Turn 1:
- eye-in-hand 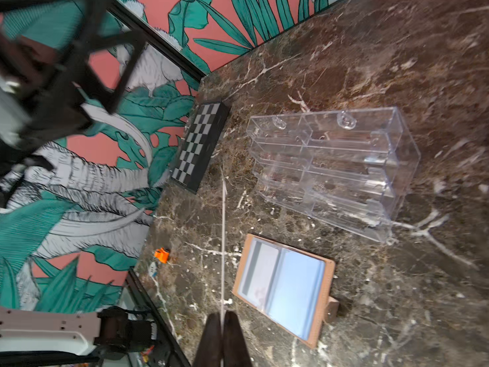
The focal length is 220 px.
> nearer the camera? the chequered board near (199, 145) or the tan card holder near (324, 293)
The tan card holder
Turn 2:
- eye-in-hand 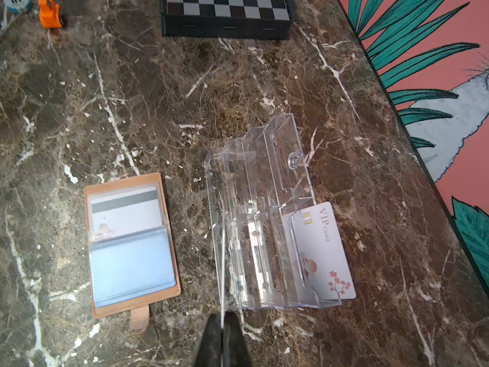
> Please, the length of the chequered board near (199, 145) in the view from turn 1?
23.3 cm
